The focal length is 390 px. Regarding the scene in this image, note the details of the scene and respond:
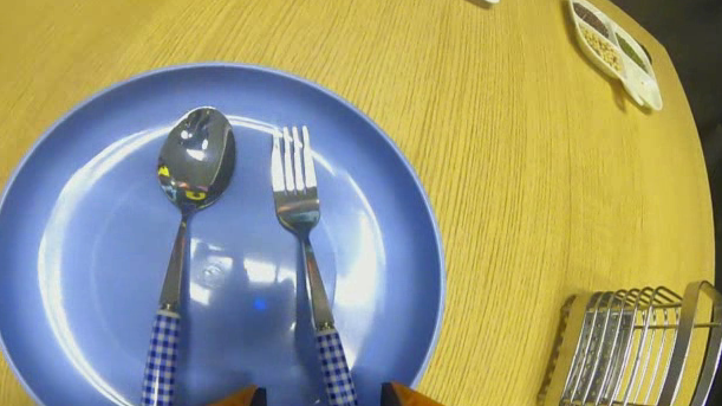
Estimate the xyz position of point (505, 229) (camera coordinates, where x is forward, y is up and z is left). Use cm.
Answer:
(23.0, -1.7, -9.0)

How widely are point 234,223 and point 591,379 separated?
22.3 centimetres

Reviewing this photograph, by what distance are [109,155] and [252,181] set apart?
71mm

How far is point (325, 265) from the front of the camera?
176 mm

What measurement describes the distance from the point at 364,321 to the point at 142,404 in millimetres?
106

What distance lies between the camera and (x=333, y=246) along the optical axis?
0.181 m

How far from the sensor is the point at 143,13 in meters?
0.198

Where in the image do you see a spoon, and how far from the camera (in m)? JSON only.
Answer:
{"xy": [186, 212], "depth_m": 0.160}

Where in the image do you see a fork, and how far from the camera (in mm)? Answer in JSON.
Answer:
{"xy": [311, 271], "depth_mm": 166}

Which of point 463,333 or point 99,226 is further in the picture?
point 463,333

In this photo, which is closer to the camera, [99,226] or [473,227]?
[99,226]

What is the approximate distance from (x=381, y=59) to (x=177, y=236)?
17.8 centimetres

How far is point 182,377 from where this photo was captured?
0.451 ft

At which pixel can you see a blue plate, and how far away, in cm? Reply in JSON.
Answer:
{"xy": [83, 271], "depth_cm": 13.7}

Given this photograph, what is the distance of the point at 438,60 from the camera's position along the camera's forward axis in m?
0.258

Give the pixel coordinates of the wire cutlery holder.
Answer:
(632, 360)

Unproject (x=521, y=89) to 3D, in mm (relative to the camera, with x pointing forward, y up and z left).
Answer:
(280, 106, -129)

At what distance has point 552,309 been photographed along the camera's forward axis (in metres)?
0.226

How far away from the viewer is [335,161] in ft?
0.630

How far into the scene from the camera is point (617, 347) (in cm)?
18.0

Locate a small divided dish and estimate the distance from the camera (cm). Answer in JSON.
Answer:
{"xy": [615, 51], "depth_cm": 35.4}
